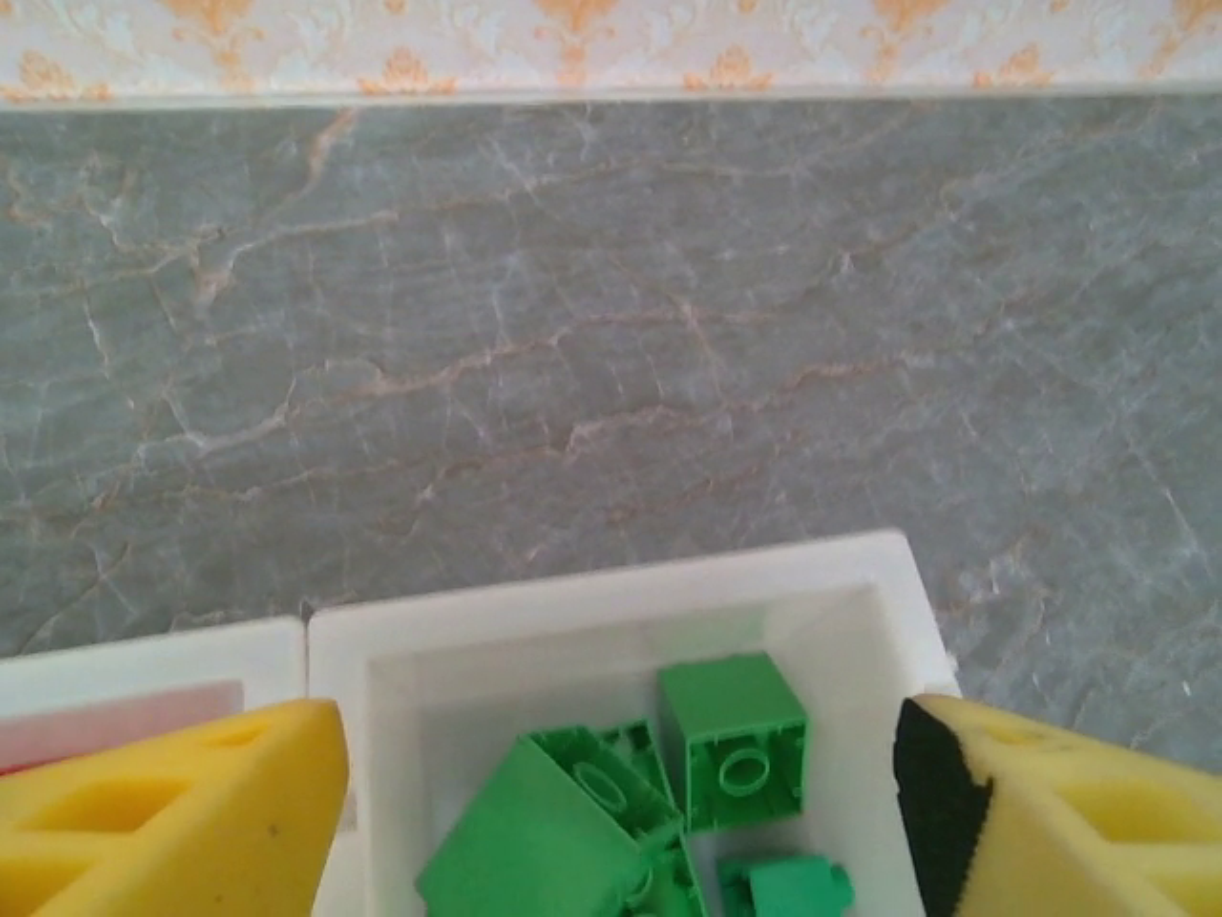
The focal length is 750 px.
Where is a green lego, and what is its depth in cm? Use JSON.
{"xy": [736, 726], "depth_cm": 18.0}
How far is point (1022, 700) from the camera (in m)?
0.222
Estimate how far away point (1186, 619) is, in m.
0.237
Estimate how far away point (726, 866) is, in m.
0.187
